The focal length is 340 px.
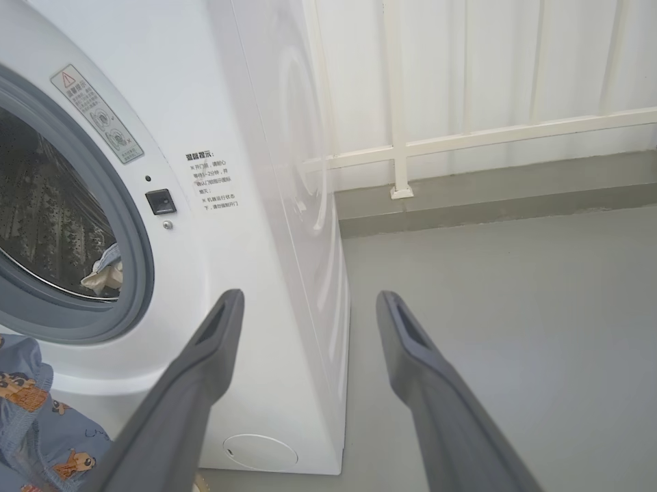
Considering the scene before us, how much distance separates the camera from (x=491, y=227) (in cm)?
106.6

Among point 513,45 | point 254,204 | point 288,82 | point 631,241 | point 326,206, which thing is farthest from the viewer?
point 513,45

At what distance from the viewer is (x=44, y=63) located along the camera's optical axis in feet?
0.815

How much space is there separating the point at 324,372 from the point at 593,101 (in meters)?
1.165

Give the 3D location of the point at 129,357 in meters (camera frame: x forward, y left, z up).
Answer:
(0.405, 0.257, -0.144)

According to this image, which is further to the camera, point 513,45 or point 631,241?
point 513,45

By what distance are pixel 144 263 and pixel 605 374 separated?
72.8 centimetres

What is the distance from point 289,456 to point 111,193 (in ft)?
1.397

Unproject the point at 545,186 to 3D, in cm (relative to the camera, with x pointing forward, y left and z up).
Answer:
(107.7, -65.6, 17.9)

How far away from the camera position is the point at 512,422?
1.742ft

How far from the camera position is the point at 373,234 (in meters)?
1.158

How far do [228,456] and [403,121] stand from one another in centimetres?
102.4

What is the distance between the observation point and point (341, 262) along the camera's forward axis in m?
0.741

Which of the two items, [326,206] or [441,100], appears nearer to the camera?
[326,206]

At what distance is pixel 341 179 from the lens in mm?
1277

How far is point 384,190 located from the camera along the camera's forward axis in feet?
4.190

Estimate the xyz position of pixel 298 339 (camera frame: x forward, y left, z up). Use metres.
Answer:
(0.336, 0.030, -0.095)

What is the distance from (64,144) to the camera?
27.6 cm

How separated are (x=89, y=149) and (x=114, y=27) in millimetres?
113

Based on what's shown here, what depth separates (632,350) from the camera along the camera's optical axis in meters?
0.608

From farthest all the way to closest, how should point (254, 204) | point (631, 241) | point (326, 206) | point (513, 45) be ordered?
point (513, 45) → point (631, 241) → point (326, 206) → point (254, 204)

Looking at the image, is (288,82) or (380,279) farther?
(380,279)

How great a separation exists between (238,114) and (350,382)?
0.570 meters
